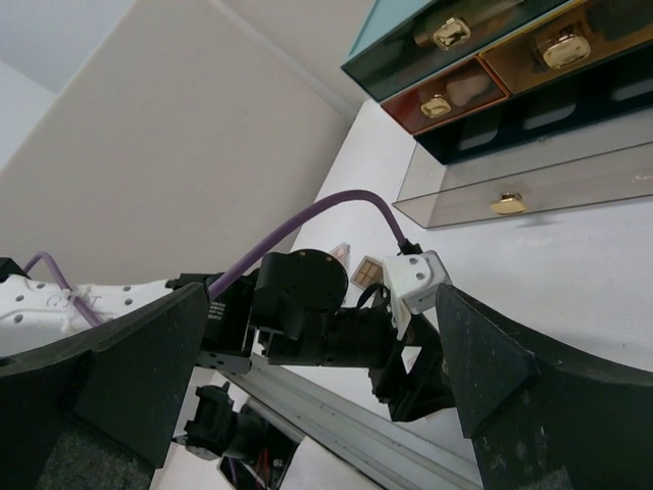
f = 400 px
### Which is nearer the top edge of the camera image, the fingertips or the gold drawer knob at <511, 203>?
the gold drawer knob at <511, 203>

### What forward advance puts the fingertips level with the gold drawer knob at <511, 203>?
approx. 23.8 cm

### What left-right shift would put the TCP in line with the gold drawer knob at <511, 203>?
right 20.0 cm

